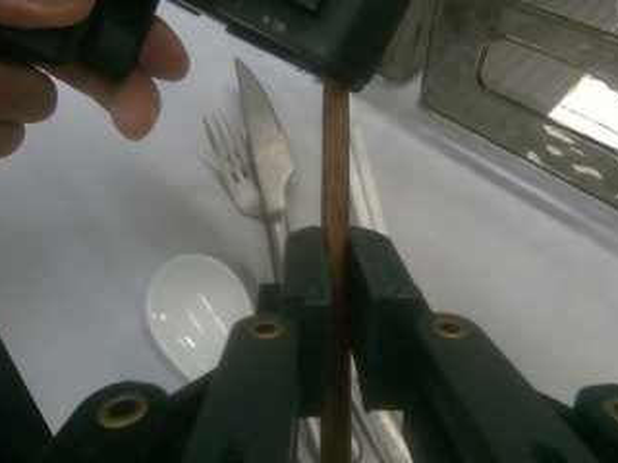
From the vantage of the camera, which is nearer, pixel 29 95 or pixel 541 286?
pixel 29 95

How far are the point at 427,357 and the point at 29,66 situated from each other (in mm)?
159

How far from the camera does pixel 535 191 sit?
21.9 centimetres

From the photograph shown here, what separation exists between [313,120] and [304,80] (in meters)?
0.038

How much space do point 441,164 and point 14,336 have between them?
0.233m

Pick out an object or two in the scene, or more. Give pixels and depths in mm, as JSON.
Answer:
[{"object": "thin brown wooden chopstick", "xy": [335, 153], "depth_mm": 87}]

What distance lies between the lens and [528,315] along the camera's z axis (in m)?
0.185

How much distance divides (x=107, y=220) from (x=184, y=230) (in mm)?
46

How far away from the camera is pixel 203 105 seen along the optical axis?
0.890ft

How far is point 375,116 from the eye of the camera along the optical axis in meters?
0.255

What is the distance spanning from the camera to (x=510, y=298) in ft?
0.624

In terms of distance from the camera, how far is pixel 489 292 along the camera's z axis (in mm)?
192

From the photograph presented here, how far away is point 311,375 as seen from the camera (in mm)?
71

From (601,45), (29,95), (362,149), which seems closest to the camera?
(29,95)

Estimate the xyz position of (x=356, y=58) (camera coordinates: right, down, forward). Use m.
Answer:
(0.009, -0.034, 0.084)

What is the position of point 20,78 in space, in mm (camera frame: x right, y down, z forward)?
(-98, -52, 138)

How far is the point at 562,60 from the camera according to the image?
17.9cm

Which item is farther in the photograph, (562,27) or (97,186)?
(97,186)
